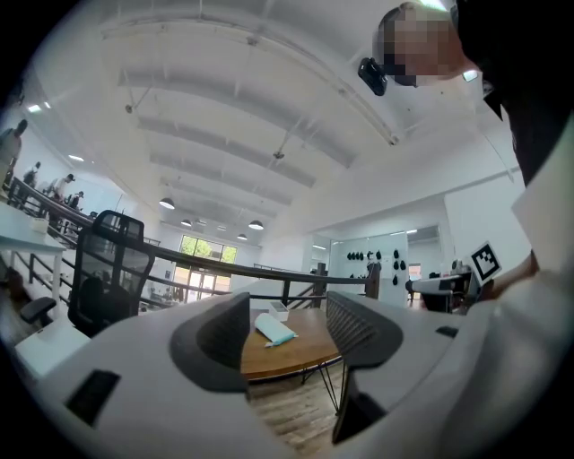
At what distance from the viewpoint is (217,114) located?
223.4cm

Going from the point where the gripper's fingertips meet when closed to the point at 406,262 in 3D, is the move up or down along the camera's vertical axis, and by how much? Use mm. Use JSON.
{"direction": "down", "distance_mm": 897}

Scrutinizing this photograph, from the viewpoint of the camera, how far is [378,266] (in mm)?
1998

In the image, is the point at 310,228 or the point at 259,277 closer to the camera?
the point at 259,277

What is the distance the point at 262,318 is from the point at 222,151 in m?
3.908

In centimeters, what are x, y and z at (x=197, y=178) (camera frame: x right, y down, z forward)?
(-336.2, -179.8, 433.6)

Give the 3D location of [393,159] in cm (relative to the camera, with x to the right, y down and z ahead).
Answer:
(199.0, -128.2, 200.0)

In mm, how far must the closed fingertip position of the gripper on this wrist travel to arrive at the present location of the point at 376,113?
2794

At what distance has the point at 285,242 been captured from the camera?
214.39 inches

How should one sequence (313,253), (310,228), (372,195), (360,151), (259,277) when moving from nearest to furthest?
(259,277) → (372,195) → (360,151) → (310,228) → (313,253)

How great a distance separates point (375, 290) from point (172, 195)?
7.671 metres

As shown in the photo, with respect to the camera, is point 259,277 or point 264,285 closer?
point 259,277

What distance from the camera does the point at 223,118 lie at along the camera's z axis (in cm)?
236.2

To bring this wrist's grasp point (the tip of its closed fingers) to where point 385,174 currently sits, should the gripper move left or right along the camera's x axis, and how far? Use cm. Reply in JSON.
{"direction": "right", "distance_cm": 182.8}

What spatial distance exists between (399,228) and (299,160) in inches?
134.74

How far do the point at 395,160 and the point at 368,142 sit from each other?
0.760m

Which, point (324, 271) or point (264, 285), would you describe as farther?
point (324, 271)

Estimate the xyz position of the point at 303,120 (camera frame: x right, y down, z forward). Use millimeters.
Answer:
(314, -2123, 2268)

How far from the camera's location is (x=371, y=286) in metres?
1.820

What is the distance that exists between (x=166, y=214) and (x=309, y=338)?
7817 mm

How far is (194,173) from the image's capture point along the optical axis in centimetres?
393.3

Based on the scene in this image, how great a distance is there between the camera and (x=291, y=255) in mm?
4801

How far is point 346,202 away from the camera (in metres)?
2.895

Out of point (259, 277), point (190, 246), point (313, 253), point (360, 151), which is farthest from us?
point (190, 246)

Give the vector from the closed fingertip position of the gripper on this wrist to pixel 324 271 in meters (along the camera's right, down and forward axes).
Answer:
(0.890, 1.044, 3.062)

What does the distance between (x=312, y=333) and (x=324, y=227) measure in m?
2.993

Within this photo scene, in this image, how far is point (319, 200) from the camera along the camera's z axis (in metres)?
3.838
